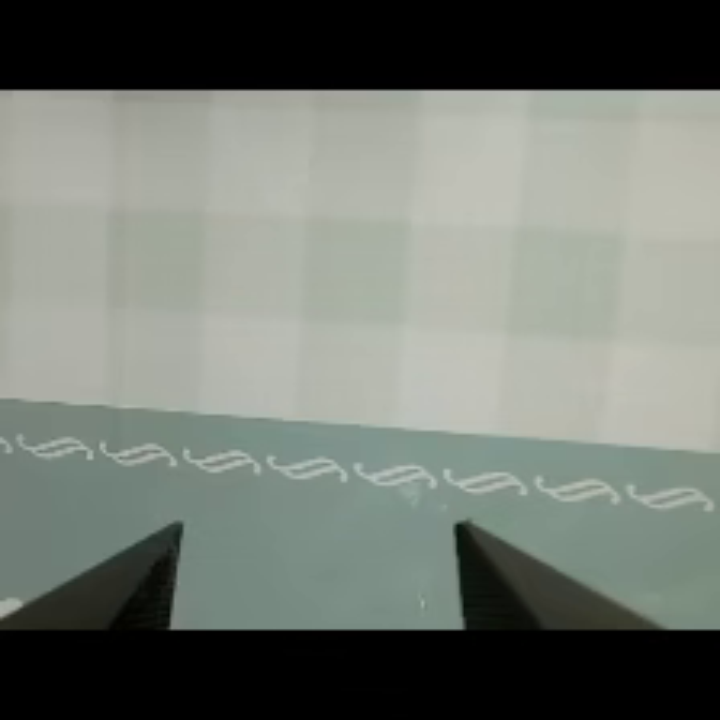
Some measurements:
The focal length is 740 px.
The spot at 159,570 sits 172 mm from the camera.
The distance between the camera and the spot at 396,387 comes out to 292 mm.
Judging by eye, the spot at 435,580 is 303 mm from the camera.
The 3D distance between the spot at 467,551 and the spot at 599,445 comes to 130 mm.
